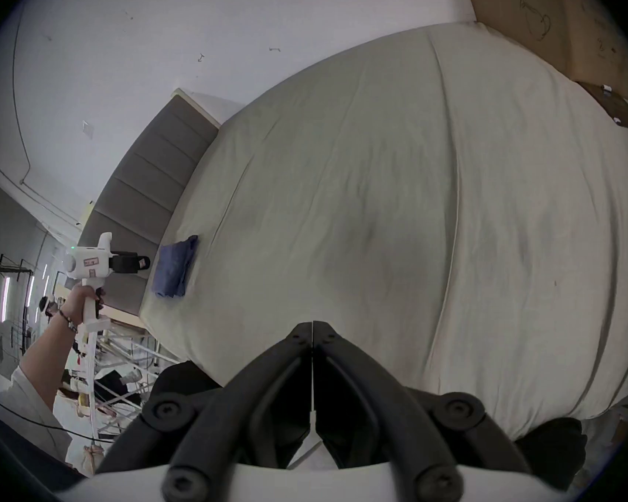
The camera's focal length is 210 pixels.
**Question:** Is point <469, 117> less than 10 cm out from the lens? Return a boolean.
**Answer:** False

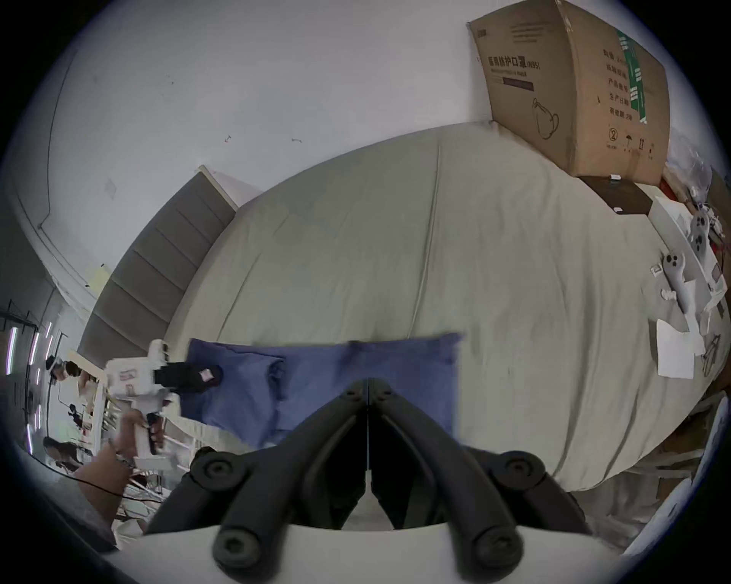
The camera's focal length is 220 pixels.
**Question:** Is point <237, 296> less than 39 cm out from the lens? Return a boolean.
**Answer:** False

